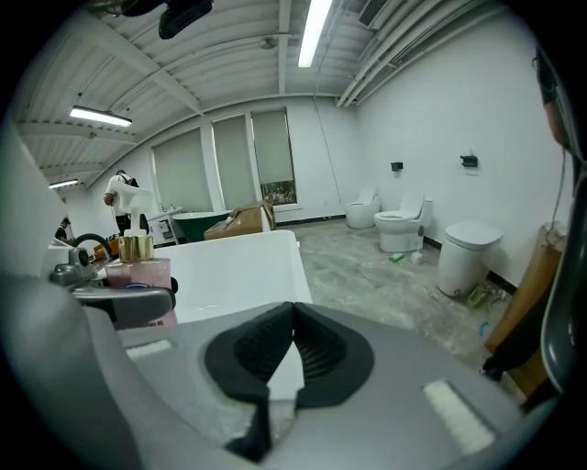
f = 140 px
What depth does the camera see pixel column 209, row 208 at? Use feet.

About 9.8 ft.

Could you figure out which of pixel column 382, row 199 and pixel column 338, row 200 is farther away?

Pixel column 338, row 200.

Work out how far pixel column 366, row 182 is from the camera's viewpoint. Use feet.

About 9.3 ft.

